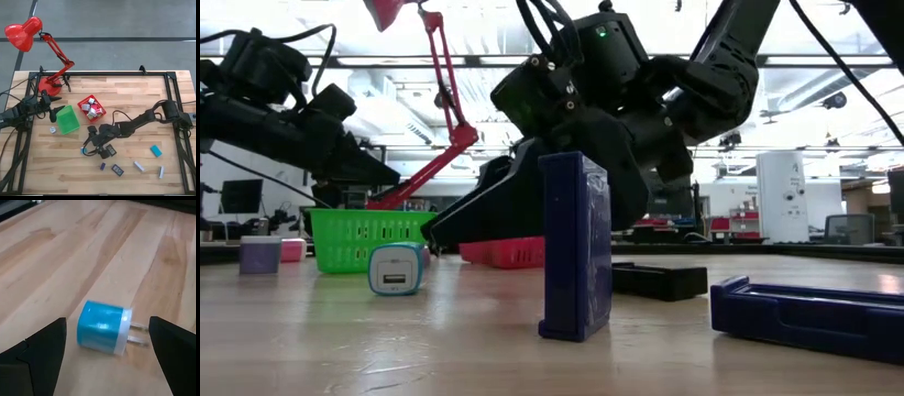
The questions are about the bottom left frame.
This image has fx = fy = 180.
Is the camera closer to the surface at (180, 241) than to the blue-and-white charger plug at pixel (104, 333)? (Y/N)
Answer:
N
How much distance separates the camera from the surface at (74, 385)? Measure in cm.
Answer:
I'd estimate 11.7 cm.
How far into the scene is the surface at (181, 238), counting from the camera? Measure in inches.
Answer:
It's 10.4 in away.
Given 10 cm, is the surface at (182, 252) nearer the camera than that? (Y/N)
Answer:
N
